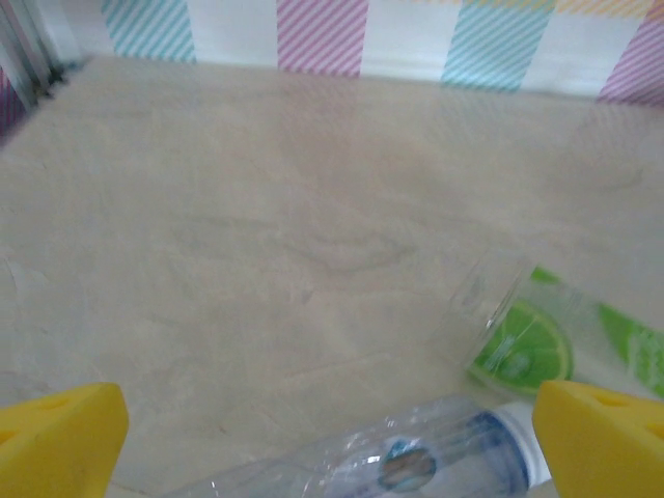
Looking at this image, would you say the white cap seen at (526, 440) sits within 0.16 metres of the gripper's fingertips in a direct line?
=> Yes
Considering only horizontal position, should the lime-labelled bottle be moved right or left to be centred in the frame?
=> left
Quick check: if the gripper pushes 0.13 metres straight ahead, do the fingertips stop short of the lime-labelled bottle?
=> No
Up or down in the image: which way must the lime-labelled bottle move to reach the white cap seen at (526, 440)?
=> down
